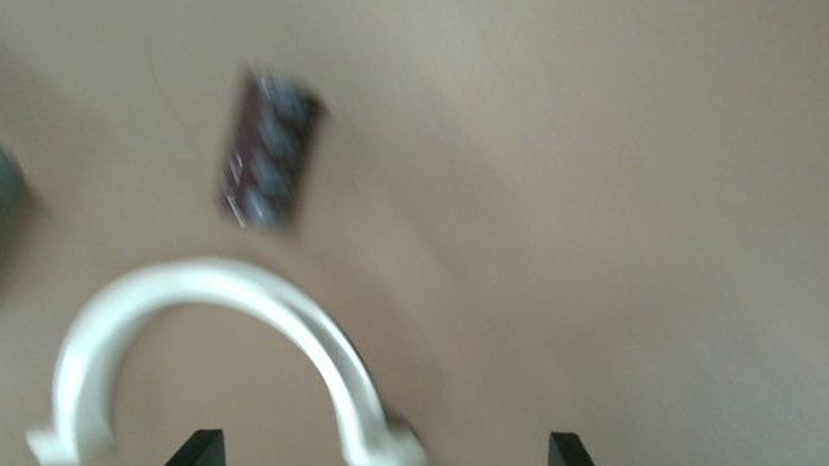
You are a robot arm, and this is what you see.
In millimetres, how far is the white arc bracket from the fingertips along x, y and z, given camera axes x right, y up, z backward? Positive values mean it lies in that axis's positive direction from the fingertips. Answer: (-90, 49, -94)
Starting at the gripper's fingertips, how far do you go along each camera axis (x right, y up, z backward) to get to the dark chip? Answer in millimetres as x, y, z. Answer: (-54, 104, -63)
